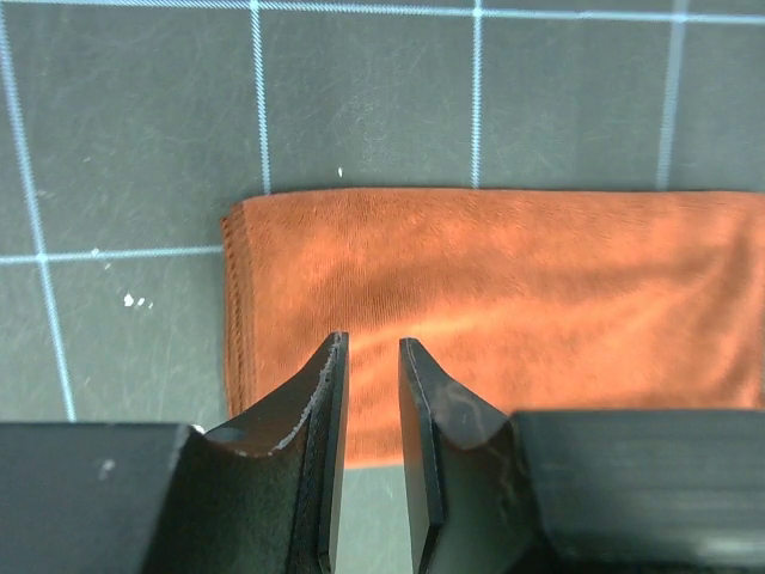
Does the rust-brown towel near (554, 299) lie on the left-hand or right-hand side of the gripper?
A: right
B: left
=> A
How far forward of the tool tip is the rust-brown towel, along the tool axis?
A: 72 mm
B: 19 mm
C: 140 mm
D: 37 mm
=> A
